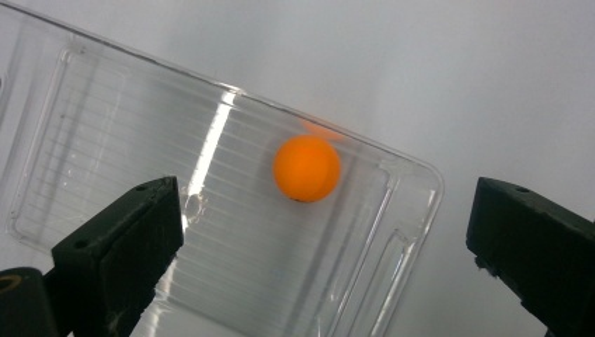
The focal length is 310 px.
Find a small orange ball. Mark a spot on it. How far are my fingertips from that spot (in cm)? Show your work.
Where the fingertips would meet: at (323, 188), depth ~ 11.4 cm
Small orange ball: at (306, 164), depth ~ 17.0 cm
Forward = object depth - fingertip depth = 17.0 - 11.4 = 5.6 cm
Right of the fingertips ~ -0.5 cm
Down from the fingertips ~ -1.0 cm
Total distance = sqrt(forward**2 + right**2 + down**2) = sqrt(5.6**2 + (-0.5)**2 + (-1.0)**2) = 5.7 cm
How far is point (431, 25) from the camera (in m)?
0.20
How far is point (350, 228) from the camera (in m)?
0.21
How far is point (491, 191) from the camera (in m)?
0.08
